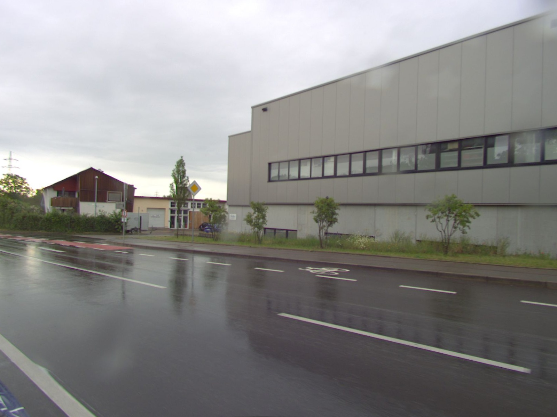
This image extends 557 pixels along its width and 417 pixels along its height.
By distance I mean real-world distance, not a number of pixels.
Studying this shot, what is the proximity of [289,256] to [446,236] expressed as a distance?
25.0ft

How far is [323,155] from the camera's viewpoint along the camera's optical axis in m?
21.8

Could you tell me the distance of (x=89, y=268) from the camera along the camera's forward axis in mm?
46681

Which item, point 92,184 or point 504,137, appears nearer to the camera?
point 504,137

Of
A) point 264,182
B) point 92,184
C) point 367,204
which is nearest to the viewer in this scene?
point 367,204

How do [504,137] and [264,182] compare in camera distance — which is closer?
[504,137]

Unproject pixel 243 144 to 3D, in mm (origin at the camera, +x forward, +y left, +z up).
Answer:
(35895, 3607, 6469)

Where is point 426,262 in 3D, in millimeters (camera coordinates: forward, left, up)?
(9767, -4079, -1450)

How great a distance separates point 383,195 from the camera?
18.9m

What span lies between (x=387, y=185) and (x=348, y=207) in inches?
110

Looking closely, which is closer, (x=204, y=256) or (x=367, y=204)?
(x=204, y=256)

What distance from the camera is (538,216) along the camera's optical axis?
561 inches

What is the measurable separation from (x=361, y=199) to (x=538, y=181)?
26.2 ft

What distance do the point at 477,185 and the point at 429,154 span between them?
2.74 m

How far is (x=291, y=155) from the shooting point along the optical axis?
23784mm

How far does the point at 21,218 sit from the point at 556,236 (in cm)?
4502

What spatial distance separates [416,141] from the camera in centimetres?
1765

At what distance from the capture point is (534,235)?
47.0 feet

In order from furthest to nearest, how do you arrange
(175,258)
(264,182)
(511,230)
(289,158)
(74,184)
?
(74,184)
(264,182)
(289,158)
(511,230)
(175,258)

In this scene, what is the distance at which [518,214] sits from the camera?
1471cm

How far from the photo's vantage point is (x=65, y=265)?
32.9 ft

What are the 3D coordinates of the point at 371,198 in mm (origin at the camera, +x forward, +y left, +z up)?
(19358, -5133, 532)

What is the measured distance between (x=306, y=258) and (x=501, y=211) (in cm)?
965
